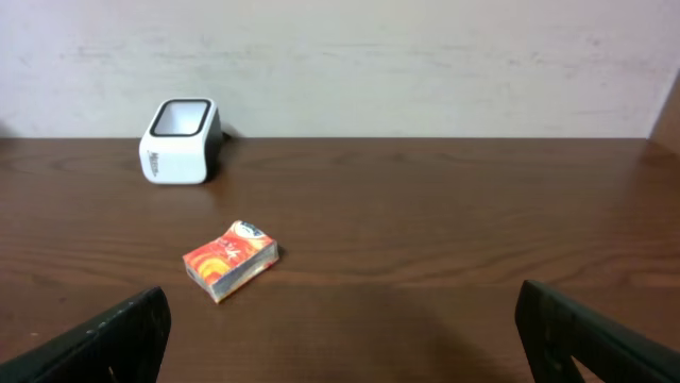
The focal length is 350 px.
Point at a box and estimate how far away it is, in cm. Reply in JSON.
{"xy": [230, 260], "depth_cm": 30.2}
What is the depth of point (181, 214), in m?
0.410
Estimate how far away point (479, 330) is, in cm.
27.2
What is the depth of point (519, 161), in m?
0.519
